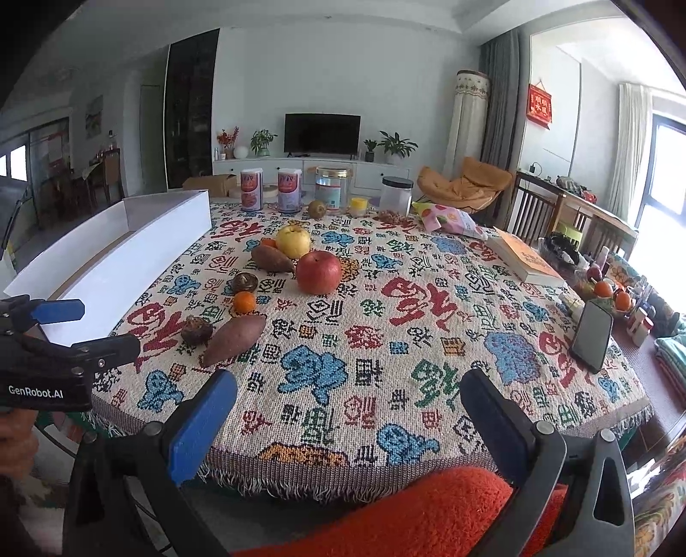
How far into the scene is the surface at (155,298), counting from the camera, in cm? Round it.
34 centimeters.
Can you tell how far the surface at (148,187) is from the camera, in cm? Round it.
304 centimeters.
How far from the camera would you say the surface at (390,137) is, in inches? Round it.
102 inches.
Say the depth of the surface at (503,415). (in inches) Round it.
3 inches.
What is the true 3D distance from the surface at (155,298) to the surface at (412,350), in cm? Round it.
40 centimeters.
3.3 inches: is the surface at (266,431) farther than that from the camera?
Yes.
